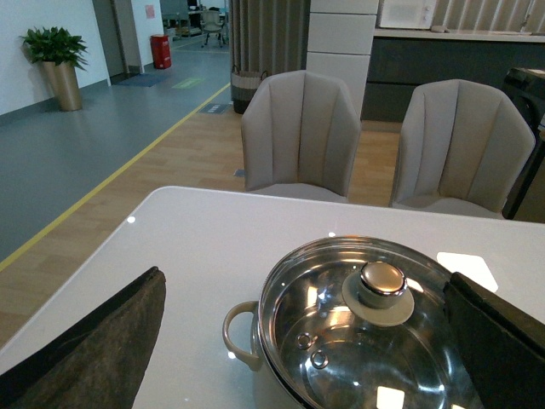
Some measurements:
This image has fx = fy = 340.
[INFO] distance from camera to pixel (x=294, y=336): 0.38 metres
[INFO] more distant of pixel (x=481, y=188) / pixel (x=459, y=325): pixel (x=481, y=188)
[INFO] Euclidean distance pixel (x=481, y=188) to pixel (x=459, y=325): 1.52 metres
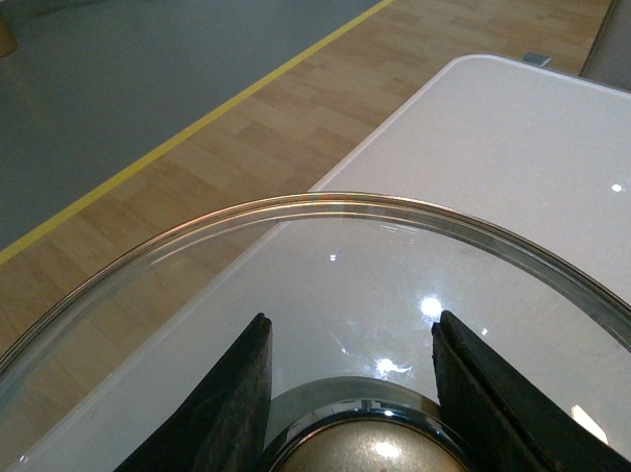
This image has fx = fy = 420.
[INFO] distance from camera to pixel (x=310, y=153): 1.61 metres
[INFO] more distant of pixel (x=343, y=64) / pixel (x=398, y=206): pixel (x=343, y=64)
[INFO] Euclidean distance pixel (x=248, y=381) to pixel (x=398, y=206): 0.12 metres
